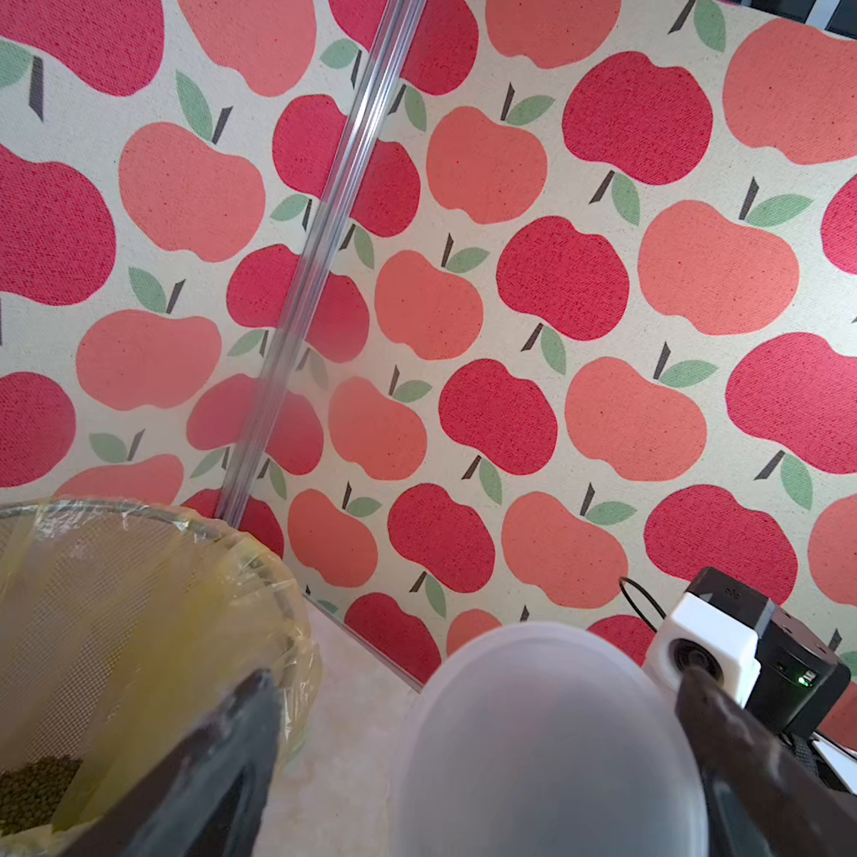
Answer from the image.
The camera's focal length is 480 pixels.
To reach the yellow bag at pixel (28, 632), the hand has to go left.
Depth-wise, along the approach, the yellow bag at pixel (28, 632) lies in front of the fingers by 18.4 cm.
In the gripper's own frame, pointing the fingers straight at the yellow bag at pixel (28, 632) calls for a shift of 32.9 cm to the left and 20.0 cm down.
